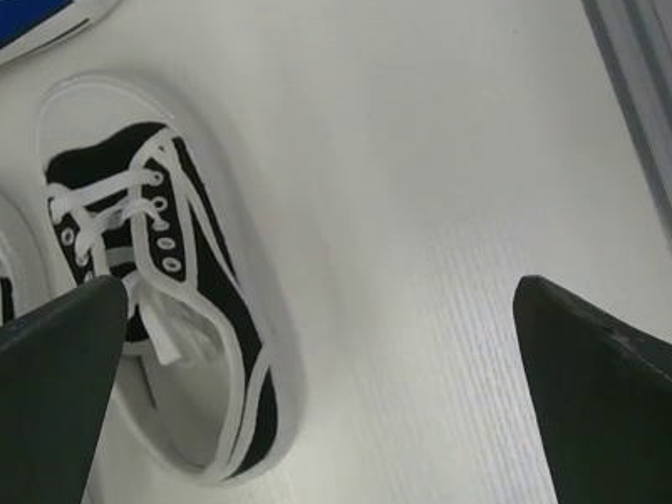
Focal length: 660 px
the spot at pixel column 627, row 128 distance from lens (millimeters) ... 390
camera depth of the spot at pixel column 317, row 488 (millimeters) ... 390
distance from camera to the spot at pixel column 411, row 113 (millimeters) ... 395
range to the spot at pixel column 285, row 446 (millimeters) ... 381
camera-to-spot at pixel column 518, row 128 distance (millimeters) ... 391
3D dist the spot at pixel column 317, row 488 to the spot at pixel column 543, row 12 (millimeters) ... 316
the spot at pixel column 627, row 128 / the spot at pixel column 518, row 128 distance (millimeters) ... 66
